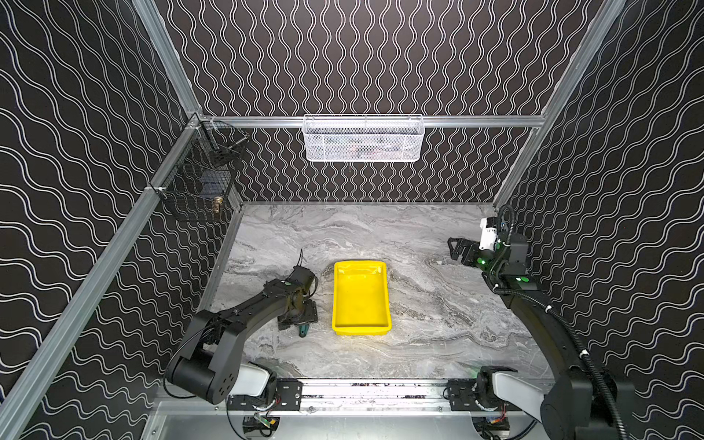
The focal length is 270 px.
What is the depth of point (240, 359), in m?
0.47
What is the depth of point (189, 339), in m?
0.42
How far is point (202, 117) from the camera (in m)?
0.92
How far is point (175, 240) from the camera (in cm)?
85.0
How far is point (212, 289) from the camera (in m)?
1.01
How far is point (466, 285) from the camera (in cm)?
98.1
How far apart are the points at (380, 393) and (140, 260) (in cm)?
73.3
